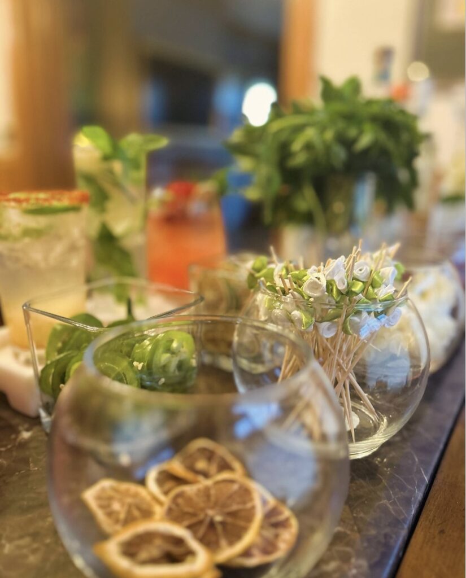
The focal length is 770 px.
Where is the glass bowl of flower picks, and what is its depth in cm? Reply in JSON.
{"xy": [352, 334], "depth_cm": 42.0}
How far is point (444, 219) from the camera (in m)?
0.875
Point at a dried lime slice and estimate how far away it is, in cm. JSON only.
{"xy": [119, 503], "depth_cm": 34.2}
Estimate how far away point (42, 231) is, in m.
0.534
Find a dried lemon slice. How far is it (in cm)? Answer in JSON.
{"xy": [218, 513], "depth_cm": 33.9}
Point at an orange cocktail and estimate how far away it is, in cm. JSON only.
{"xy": [183, 232], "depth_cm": 74.3}
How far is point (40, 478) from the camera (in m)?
0.441
